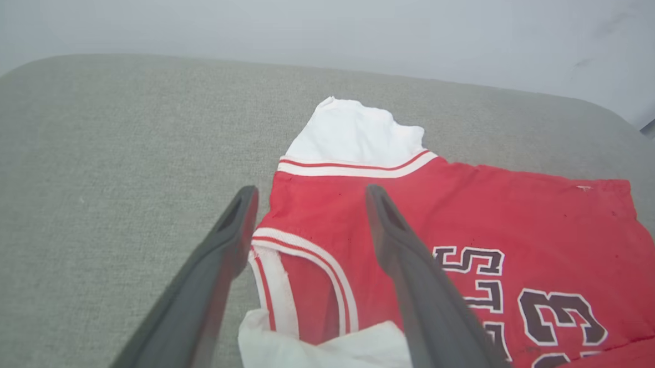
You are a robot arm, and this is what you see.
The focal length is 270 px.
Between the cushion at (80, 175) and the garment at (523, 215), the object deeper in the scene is the garment.
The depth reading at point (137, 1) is 44.6 cm.
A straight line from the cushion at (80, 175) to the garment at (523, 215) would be 42.9 cm long.
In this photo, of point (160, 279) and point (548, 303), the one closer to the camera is point (160, 279).
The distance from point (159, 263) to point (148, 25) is 49.8 cm.
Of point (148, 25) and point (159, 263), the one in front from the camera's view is point (159, 263).
